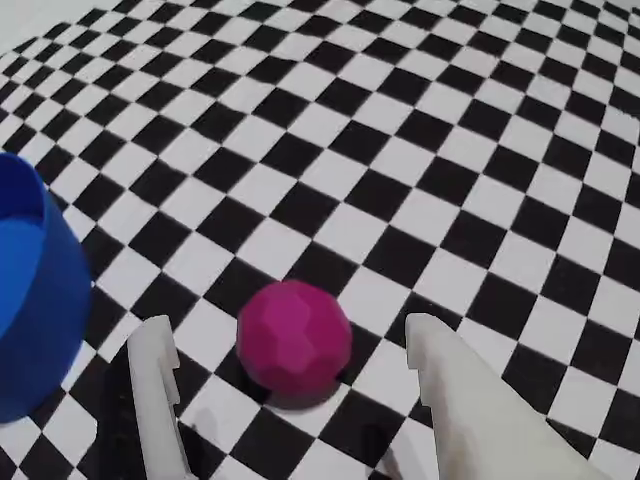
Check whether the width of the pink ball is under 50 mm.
yep

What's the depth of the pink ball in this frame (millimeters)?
143

